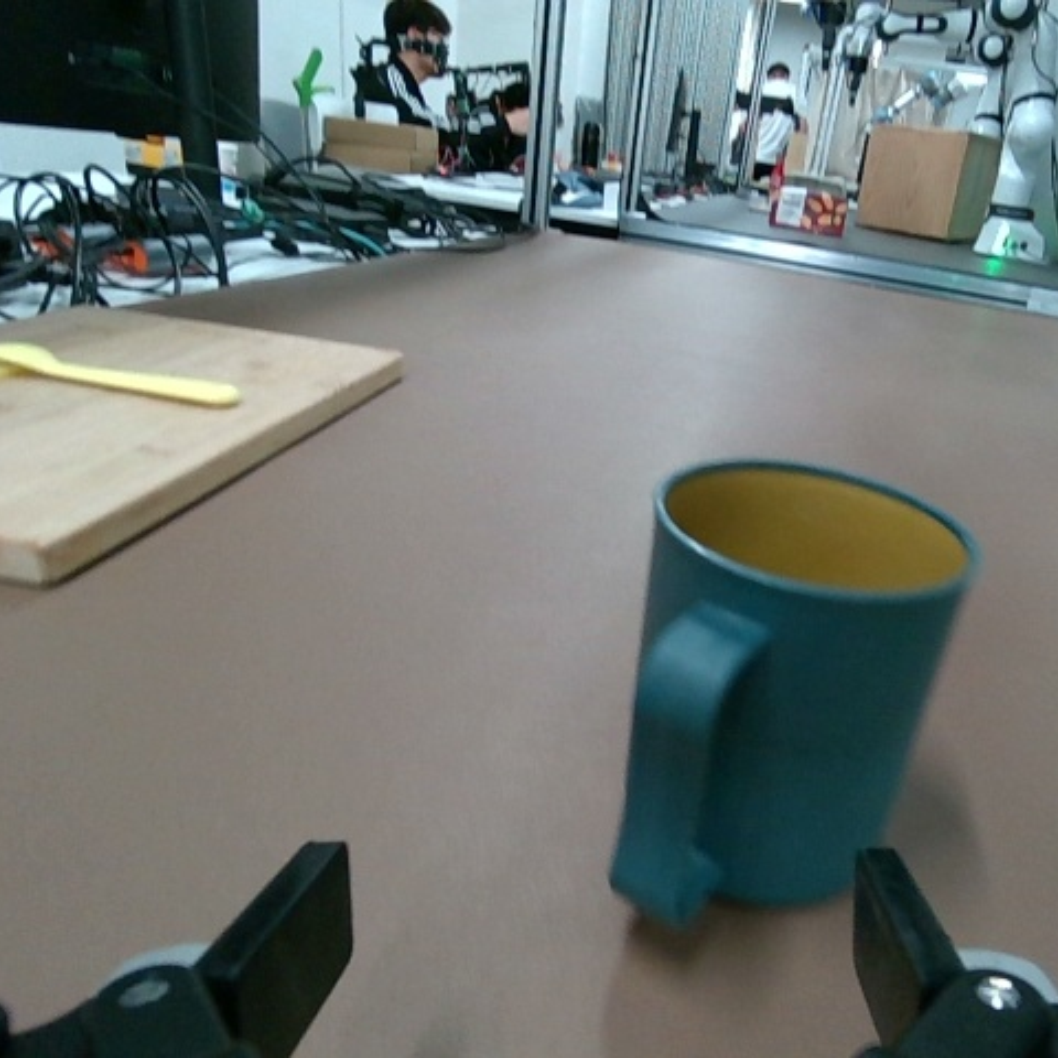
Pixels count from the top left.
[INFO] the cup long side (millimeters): 115
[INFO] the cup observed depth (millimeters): 190
